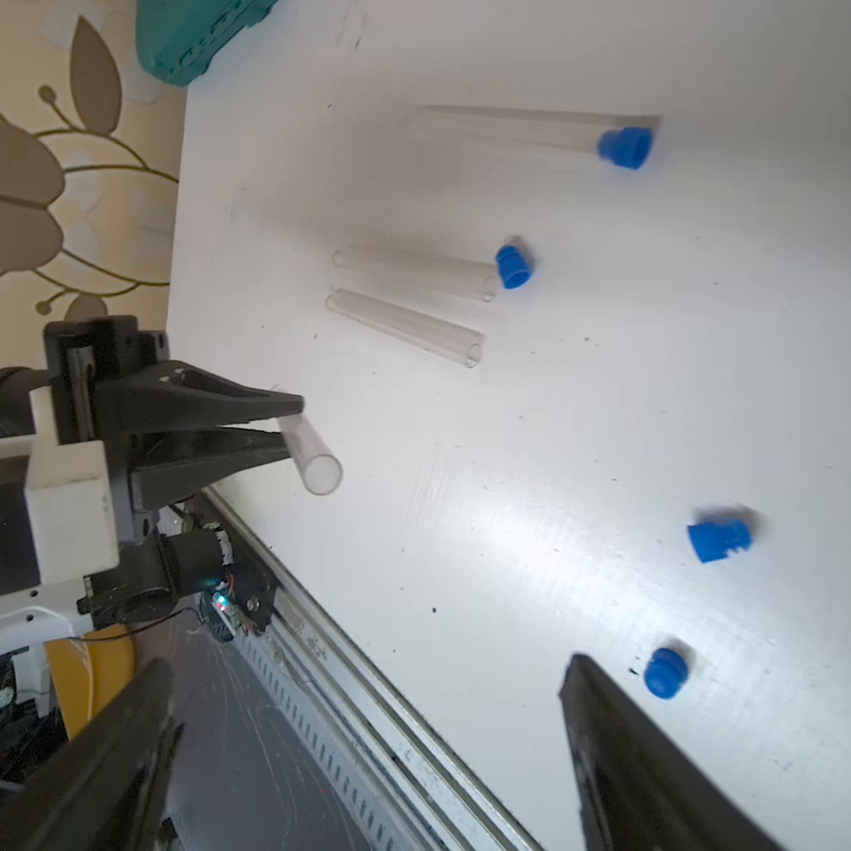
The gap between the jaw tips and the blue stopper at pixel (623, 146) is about 248 mm.
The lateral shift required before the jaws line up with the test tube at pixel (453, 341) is 59 mm right.
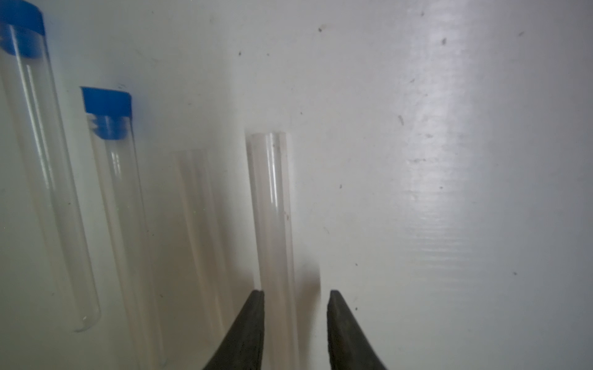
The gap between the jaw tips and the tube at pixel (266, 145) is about 69 mm.
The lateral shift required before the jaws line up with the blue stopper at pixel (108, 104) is 84 mm left.
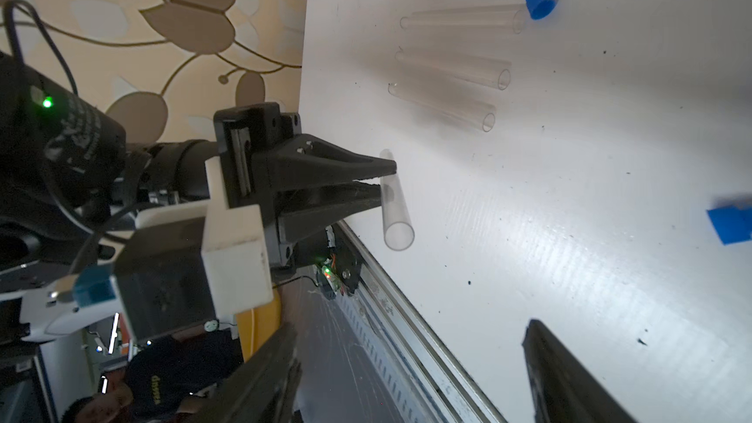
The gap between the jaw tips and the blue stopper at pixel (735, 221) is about 154 mm.
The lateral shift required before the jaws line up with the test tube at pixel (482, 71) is 63 mm right.
